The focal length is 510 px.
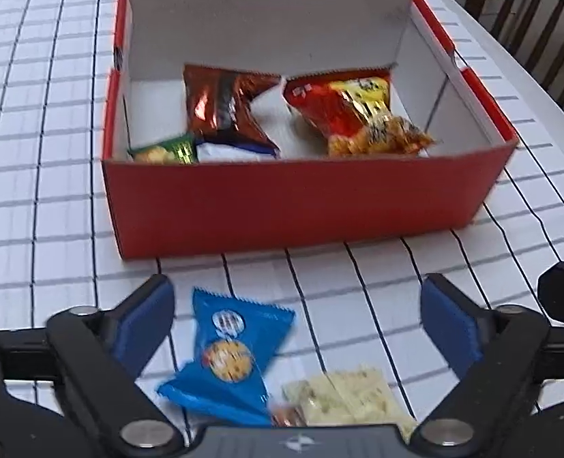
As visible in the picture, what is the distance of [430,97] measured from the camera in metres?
0.445

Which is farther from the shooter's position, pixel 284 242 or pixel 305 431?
pixel 284 242

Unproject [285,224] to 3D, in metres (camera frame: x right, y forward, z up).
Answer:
(0.002, 0.355, 0.003)

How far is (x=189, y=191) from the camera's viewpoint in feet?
0.995

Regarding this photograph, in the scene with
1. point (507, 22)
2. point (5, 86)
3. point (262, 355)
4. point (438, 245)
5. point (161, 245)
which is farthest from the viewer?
point (507, 22)

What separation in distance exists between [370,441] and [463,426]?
0.043ft

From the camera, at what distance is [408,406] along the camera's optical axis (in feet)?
1.065

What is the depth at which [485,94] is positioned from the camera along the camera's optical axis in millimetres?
361

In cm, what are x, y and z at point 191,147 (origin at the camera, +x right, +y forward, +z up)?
(-7.0, 38.3, 6.1)

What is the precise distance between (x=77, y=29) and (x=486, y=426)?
1.905 feet

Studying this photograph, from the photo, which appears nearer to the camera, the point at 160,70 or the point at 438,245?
the point at 438,245

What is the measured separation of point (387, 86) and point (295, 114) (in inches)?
4.13

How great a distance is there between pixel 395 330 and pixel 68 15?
497mm

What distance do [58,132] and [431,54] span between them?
0.347 metres

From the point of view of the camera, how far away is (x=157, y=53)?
0.451 metres

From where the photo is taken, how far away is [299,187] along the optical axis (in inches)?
12.39

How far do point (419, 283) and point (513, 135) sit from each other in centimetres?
13.2

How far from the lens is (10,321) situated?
1.044 ft

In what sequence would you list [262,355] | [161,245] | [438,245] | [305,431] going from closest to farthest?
[305,431], [262,355], [161,245], [438,245]

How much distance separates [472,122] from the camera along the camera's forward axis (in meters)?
0.383

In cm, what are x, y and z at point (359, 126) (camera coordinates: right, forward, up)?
(5.7, 37.2, 7.6)

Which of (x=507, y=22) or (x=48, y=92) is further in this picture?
(x=507, y=22)

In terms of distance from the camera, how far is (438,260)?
398mm
